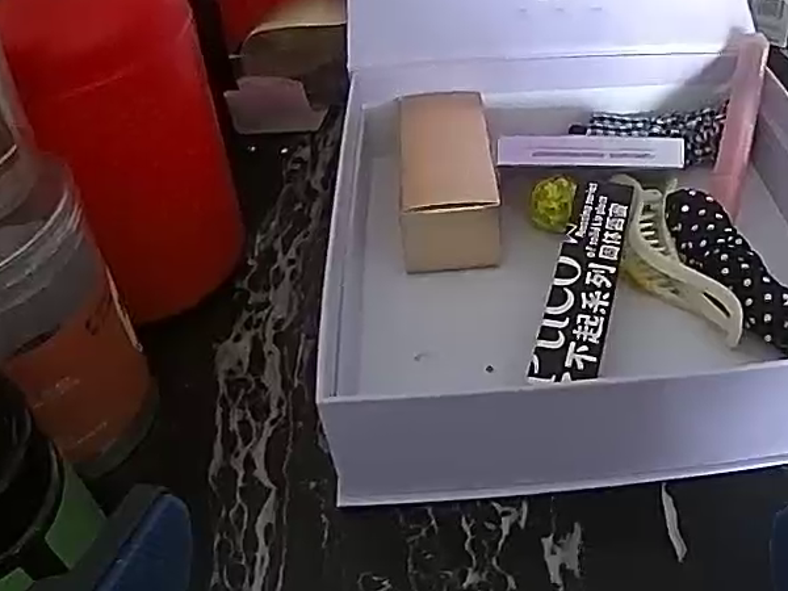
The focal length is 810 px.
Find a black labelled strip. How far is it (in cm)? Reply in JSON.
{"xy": [583, 304], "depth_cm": 31.3}
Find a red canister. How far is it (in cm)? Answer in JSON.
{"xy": [130, 133], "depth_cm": 29.5}
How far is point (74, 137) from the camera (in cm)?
27.9
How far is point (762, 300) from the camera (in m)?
0.316
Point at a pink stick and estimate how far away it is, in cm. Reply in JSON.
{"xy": [734, 126], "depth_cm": 37.8}
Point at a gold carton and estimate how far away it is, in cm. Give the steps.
Location: (448, 198)
Edge pixels: (400, 184), (497, 181)
Span in the image = sqrt((497 - 400)**2 + (184 - 181)**2) = 97 px
Actual span ~ 4.3 cm
Depth = focal length * actual span / span in the image = 810 * 4.3 / 97 = 35.9 cm
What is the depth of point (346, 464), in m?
0.267
